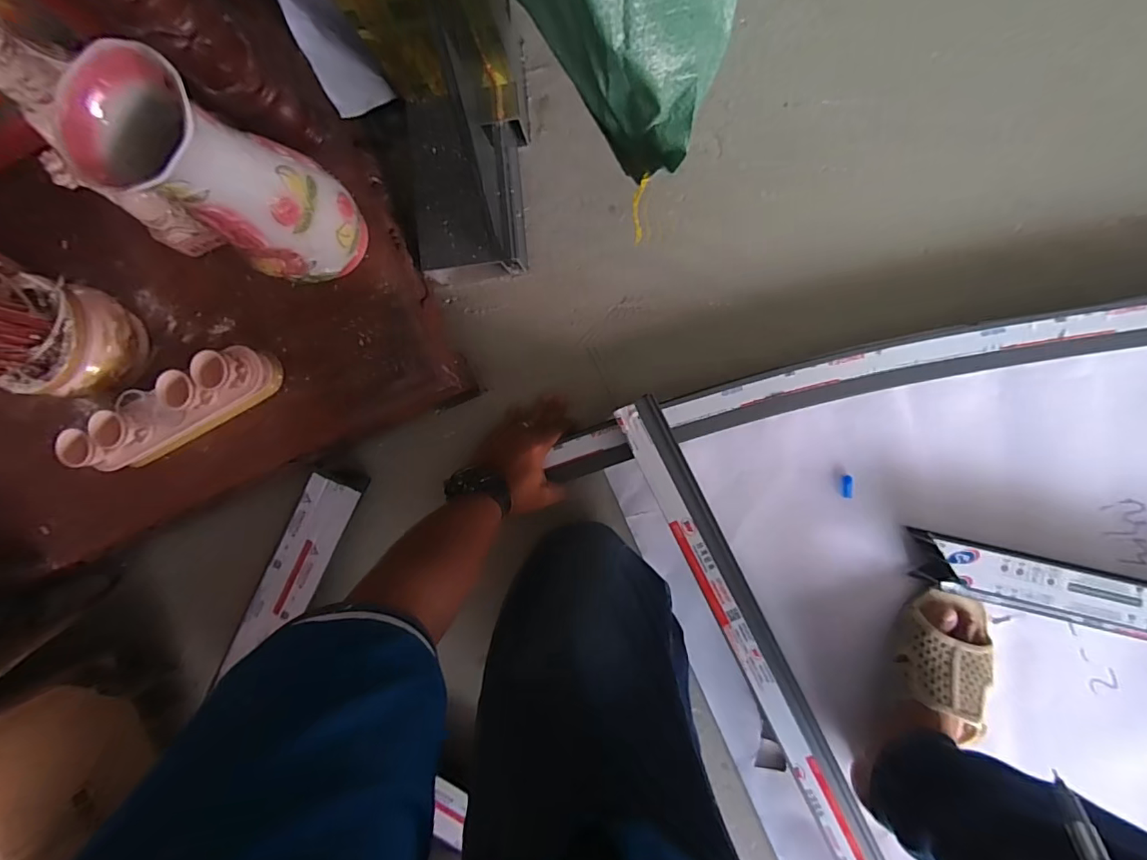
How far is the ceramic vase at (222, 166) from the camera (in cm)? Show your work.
Endpoints: (62, 74), (351, 272)
Physical size ≈ 31.3 cm
Apparent size = √((351 − 62)² + (272 − 74)²) = 350 px
Focal length ≈ 500 px
Depth = focal length × physical size ÷ apparent size = 500 × 31.3 ÷ 350 = 44.7 cm
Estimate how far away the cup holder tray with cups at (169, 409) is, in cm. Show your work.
Endpoints: (67, 467), (271, 355)
Physical size ≈ 25.9 cm
Apparent size = √((271 − 67)² + (467 − 355)²) = 233 px
Depth = focal length × physical size ÷ apparent size = 500 × 25.9 ÷ 233 = 55.6 cm
